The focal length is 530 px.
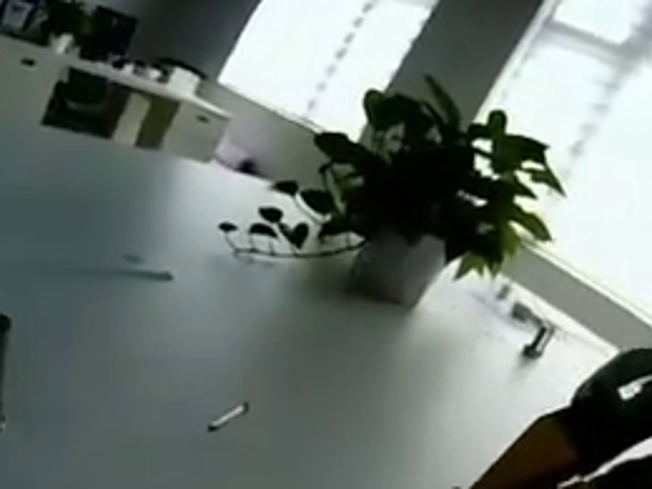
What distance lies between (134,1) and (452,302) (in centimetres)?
499.8

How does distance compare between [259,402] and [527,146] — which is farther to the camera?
[527,146]

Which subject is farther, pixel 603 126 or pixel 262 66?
pixel 262 66

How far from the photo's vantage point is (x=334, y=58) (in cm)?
347.1

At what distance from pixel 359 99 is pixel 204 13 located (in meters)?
2.223

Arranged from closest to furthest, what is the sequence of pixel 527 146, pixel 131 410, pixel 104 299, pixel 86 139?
pixel 131 410, pixel 104 299, pixel 527 146, pixel 86 139

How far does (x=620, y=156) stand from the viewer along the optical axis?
2165 millimetres

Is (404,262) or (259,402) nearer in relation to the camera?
(259,402)

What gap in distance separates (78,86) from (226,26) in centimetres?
132.0

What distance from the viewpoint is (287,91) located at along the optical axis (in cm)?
370.0

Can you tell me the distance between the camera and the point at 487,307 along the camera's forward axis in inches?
46.97

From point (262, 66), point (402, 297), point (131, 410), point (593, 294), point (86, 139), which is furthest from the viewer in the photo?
point (262, 66)

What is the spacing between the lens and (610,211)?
2161 mm

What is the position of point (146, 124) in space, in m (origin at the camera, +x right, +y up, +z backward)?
(-1.167, 0.794, -3.242)

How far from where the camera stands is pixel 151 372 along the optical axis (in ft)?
1.228

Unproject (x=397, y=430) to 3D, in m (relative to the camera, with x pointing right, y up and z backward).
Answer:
(0.062, -0.165, -0.450)

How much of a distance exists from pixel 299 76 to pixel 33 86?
1.859 m

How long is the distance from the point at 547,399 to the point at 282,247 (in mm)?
487

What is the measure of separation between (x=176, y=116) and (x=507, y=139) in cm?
261.5

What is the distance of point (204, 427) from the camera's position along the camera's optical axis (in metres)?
0.340

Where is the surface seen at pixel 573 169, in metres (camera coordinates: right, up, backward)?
(1.144, 0.388, -2.306)

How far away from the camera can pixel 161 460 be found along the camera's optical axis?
290 mm

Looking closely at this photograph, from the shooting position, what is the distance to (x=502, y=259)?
0.832 metres
